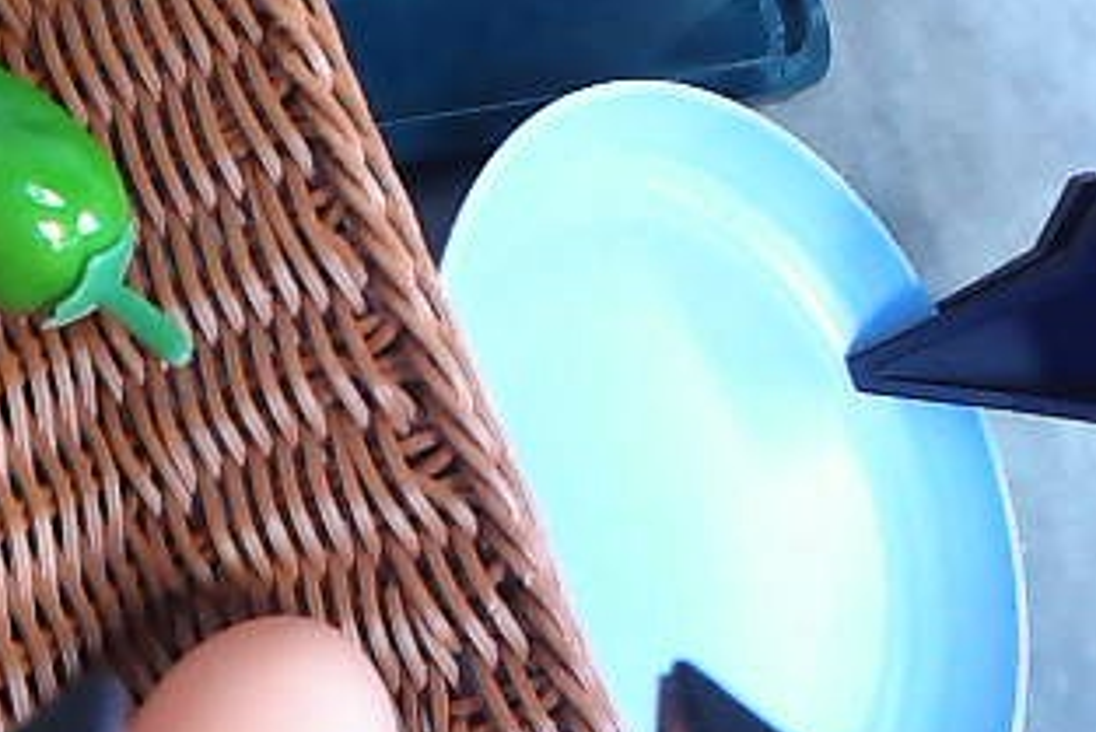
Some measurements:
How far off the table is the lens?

9.7 inches

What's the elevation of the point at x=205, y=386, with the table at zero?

1.1 inches

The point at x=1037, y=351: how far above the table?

2.3 inches

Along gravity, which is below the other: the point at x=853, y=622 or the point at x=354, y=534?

The point at x=853, y=622

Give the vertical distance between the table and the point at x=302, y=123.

2.3 inches

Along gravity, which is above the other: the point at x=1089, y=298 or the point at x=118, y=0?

The point at x=1089, y=298

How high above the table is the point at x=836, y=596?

0.0 inches

